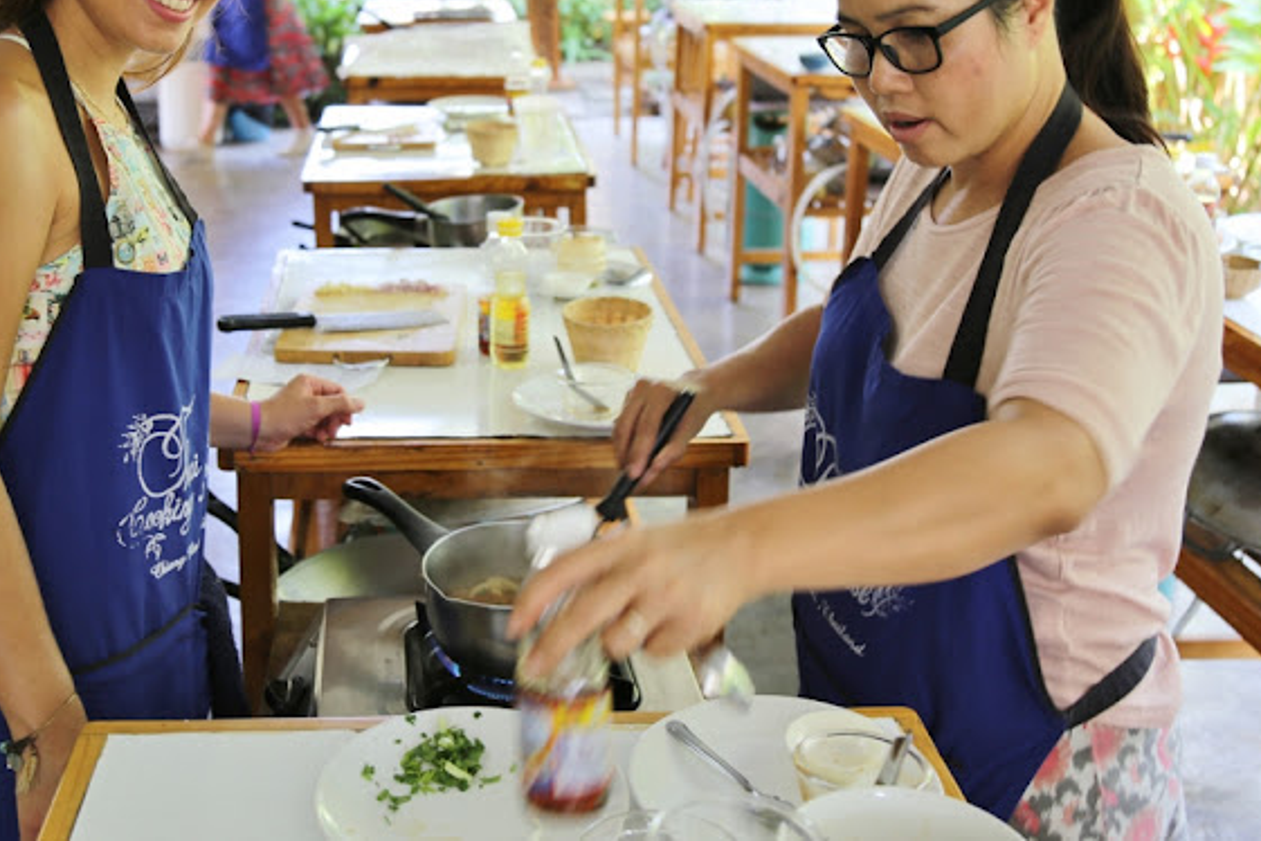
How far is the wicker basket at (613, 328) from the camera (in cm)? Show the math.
Opposite edges: (562, 319), (653, 319)
Real size ≈ 16.1 cm
Size in the image = 653 - 562 = 91 px
Focal length ≈ 1430 px
Distance = focal length · real size / size in the image = 1430 · 16.1 / 91 = 253.0 cm
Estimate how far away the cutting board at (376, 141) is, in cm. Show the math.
Opposite edges: (330, 143), (436, 138)
Real size ≈ 32.3 cm
Size in the image = √((436 - 330)² + (143 - 138)²) = 106 px
Distance = focal length · real size / size in the image = 1430 · 32.3 / 106 = 435.7 cm
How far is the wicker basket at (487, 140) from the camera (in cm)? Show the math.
Opposite edges: (465, 133), (518, 133)
Real size ≈ 15.4 cm
Size in the image = 518 - 465 = 53 px
Distance = focal length · real size / size in the image = 1430 · 15.4 / 53 = 415.5 cm
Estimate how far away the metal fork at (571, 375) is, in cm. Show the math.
Opposite edges: (552, 337), (606, 413)
Real size ≈ 15.7 cm
Size in the image = √((606 - 552)² + (413 - 337)²) = 93 px
Distance = focal length · real size / size in the image = 1430 · 15.7 / 93 = 241.4 cm
